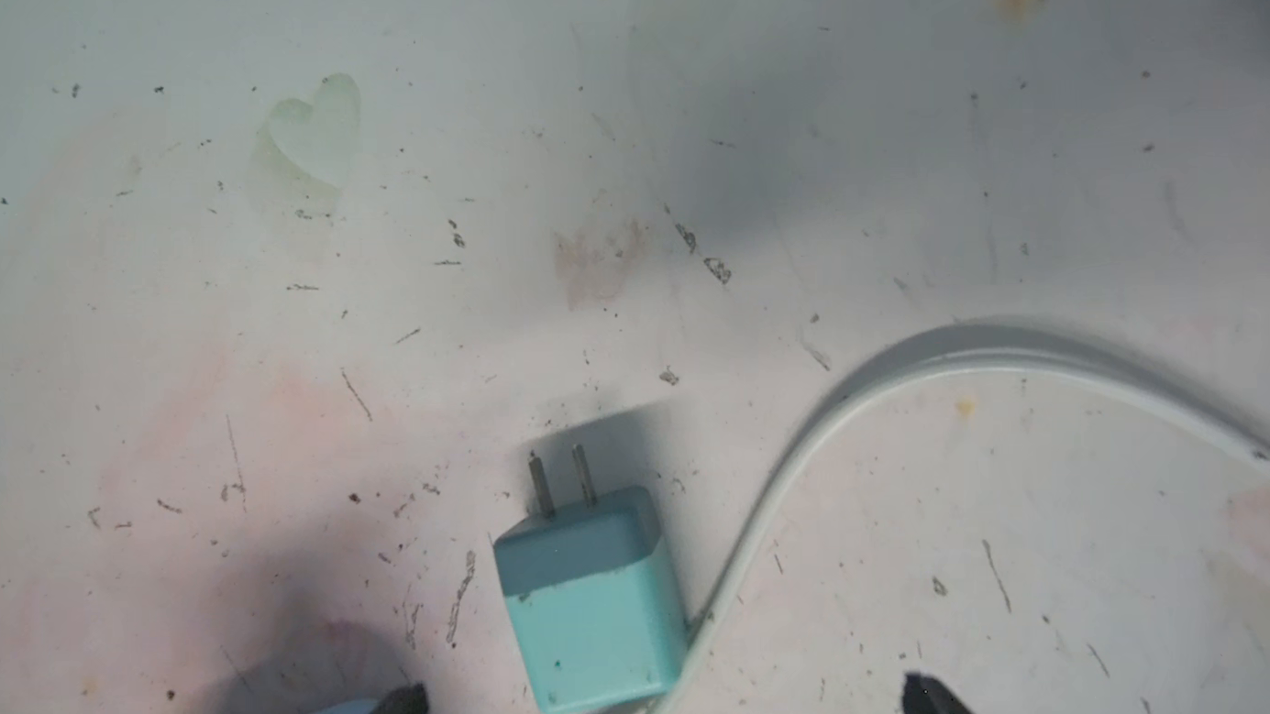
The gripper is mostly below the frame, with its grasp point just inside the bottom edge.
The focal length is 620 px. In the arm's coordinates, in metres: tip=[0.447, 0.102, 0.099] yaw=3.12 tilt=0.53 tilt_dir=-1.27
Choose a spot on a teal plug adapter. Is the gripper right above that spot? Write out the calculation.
Teal plug adapter: at (591, 607)
Spot straight below the gripper: (705, 557)
Gap right in the picture ≈ -0.027 m
Gap up in the picture ≈ -0.007 m
Picture right, in the arm's axes = (cos(yaw), sin(yaw)) = (cos(3.12), sin(3.12)) = (-1.000, 0.022)
Picture up, in the arm's axes = (-sin(yaw), cos(yaw)) = (-0.022, -1.000)
Move = gap right * picture right + gap up * picture up = -0.027 * (-1.000, 0.022) + (-0.007) * (-0.022, -1.000) = (0.027, 0.006) m
New position = tip + move = (0.447, 0.102) + (0.027, 0.006) = (0.474, 0.108) m
Length of the move = sqrt(0.027^2 + 0.006^2) = 0.028 m
Lined up (within 0.02 m)? 0.028 >= 0.02, so no
